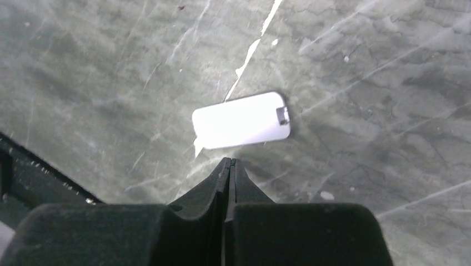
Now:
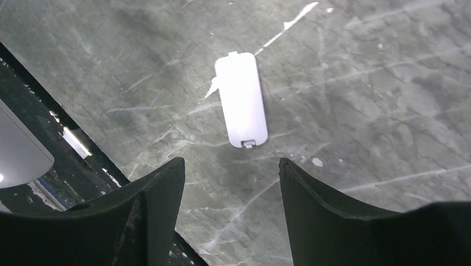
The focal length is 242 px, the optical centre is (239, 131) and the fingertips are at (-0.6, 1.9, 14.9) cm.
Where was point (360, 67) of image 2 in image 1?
[333, 88]
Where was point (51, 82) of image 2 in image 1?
[79, 177]
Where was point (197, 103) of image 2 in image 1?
[190, 166]
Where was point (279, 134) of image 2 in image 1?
[275, 177]
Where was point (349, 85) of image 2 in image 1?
[328, 110]
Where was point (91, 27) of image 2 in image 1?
[88, 127]
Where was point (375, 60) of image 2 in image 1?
[347, 75]
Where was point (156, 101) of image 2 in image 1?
[157, 172]
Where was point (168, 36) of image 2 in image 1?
[143, 115]
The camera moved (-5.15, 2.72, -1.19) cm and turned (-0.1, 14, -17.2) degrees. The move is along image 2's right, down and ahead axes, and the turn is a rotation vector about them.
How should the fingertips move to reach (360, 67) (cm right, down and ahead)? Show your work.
In image 1: (333, 88)
Lens distortion: small
With the camera's turn undone = (333, 88) rotated by (0.1, -14, 17.2) degrees = (278, 110)
Disparity in x = 278 - 360 = -82 px
Pixels from centre = 278 - 239 = 39 px
Depth = (focal length × move right - pixels from centre × move ahead) / disparity = (242 × (-5.15) - 39 × (-1.19)) / (-82) = (-1246.3 - (-46.41)) / (-82) = -1199.89 / (-82) = 14.6 cm
Right of the camera = (x - centre x) × depth / focal length = (360 - 239) × 14.6 / 242 = 7.3 cm
Down from the camera = (y - centre y) × depth / focal length = (67 - 131) × 14.6 / 242 = -3.9 cm
From the fingertips = (right, down, depth) - fingertips = (7.3, -3.9, 14.6) - (-0.6, 1.9, 14.9) = (7.9, -5.8, -0.3) cm
Between the fingers? no
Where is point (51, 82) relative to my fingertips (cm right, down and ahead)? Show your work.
In image 1: (79, 177)
Lens distortion: small
With the camera's turn undone = (79, 177) rotated by (0.1, -14, 17.2) degrees = (-33, 116)
Disparity in x = -33 - 51 = -84 px
Pixels from centre = -33 - 239 = -272 px
Depth = (focal length × move right - pixels from centre × move ahead) / disparity = (242 × (-5.15) - (-272) × (-1.19)) / (-84) = (-1246.3 - 323.68) / (-84) = -1569.98 / (-84) = 18.7 cm
Right of the camera ≈ -14.8 cm
Down from the camera ≈ -3.9 cm
From the fingertips = (right, down, depth) - fingertips = (-14.8, -3.9, 18.7) - (-0.6, 1.9, 14.9) = (-14.2, -5.8, 3.8) cm
Between the fingers? no
